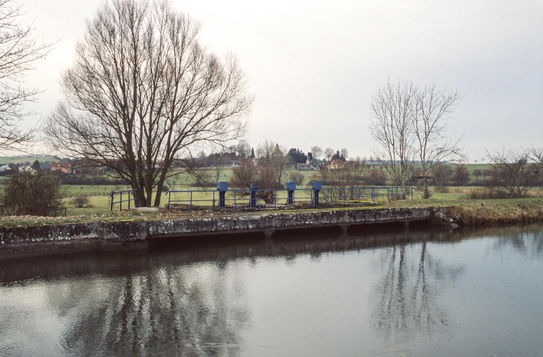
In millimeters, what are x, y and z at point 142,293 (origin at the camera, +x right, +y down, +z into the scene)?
(-2848, 2539, 8328)

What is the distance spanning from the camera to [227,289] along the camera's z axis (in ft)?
28.7

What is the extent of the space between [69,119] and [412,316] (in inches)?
630

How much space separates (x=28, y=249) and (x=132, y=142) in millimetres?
8384

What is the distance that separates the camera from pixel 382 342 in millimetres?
6188

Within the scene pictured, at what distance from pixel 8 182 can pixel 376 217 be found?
15316 mm

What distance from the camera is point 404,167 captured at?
26891mm

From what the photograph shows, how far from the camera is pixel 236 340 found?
20.1 feet

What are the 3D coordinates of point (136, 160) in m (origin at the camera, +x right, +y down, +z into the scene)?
(-6.57, -0.85, 18.34)

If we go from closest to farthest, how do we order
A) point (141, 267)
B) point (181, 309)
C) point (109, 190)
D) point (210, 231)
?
point (181, 309) → point (141, 267) → point (210, 231) → point (109, 190)

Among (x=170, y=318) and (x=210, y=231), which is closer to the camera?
(x=170, y=318)

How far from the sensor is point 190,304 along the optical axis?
7.70 m

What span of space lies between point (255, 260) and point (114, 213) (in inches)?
233

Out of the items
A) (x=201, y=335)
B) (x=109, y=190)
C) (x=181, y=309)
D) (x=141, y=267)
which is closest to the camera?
(x=201, y=335)

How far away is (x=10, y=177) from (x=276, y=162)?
35.0 metres

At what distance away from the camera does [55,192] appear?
1600 centimetres

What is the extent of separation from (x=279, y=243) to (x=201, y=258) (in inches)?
141

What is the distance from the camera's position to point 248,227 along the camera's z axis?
14055mm

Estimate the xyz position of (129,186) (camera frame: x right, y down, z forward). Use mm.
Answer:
(-9667, 513, 25688)

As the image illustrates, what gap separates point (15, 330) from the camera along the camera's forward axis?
6.40 meters

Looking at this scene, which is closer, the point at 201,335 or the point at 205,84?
the point at 201,335

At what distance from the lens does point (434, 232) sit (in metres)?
17.3

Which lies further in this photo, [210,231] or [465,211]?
[465,211]
